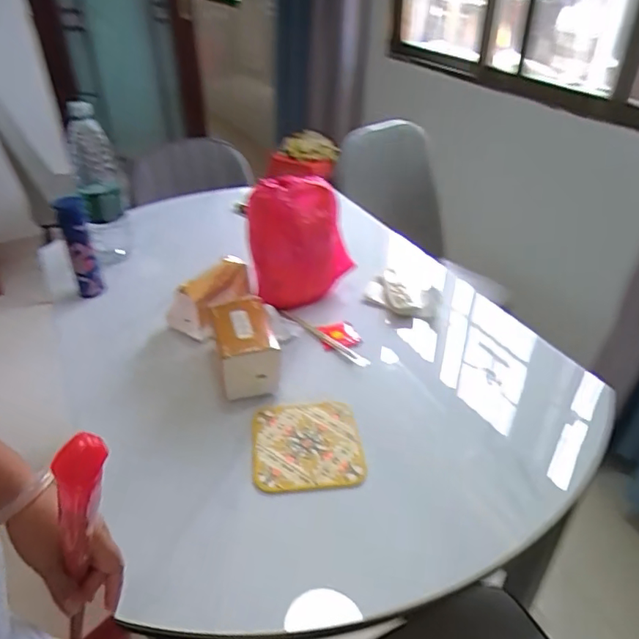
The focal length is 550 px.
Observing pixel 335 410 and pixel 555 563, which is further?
pixel 555 563

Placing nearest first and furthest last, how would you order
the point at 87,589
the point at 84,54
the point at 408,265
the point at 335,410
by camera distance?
the point at 87,589 → the point at 335,410 → the point at 408,265 → the point at 84,54

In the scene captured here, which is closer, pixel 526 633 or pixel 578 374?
pixel 526 633

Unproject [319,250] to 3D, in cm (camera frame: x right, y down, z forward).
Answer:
(0.0, -12.1, 94.8)

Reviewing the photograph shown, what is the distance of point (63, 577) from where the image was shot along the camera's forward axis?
476 millimetres

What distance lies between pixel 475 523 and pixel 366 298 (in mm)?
1724

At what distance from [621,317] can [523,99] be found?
759 millimetres

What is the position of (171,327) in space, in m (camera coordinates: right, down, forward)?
(-0.275, 0.015, 1.002)

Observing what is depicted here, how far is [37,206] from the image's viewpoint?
82.36 inches

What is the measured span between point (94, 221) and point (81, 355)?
0.275 meters

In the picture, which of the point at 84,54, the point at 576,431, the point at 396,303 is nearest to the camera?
the point at 396,303

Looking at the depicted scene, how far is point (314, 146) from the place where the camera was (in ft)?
7.886

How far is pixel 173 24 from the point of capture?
215.5cm

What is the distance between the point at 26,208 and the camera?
2.133 metres

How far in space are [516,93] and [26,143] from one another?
5.799 feet

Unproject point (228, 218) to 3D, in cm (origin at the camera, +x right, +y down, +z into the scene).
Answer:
(-23.4, -26.0, 139.5)

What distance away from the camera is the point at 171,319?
3.308ft

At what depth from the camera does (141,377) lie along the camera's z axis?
1016 millimetres

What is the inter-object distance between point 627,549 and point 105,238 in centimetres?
164.8

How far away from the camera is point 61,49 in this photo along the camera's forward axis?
7.131 ft

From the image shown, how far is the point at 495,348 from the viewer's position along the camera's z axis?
100.35 inches

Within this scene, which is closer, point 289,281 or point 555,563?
point 289,281

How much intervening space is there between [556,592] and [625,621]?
7.38 inches
